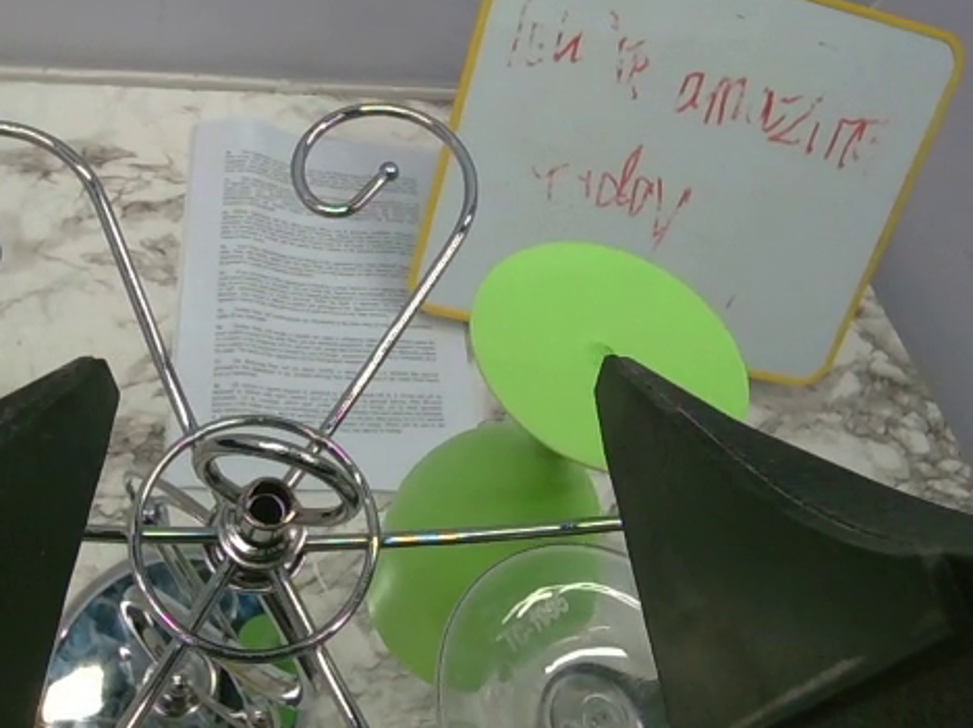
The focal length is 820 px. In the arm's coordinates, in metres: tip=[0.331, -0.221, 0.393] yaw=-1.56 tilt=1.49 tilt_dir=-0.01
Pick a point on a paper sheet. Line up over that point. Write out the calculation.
Paper sheet: pixel (291, 293)
Spot straight below the gripper: (195, 678)
Error right in the picture ≈ 0.034 m
Error up in the picture ≈ 0.259 m
Picture right, in the arm's axes = (cos(yaw), sin(yaw)) = (cos(-1.56), sin(-1.56)) = (0.011, -1.000)
Picture up, in the arm's axes = (-sin(yaw), cos(yaw)) = (1.000, 0.011)
Move = error right × picture right + error up × picture up = 0.034 × (0.011, -1.000) + 0.259 × (1.000, 0.011) = (0.259, -0.031) m
Goal = tip + move = (0.331, -0.221) + (0.259, -0.031) = (0.590, -0.252) m
Length of the move = √(0.259² + (-0.031)²) = 0.261 m
Lined up already (within 0.02 m)? 0.261 ≥ 0.02, so no
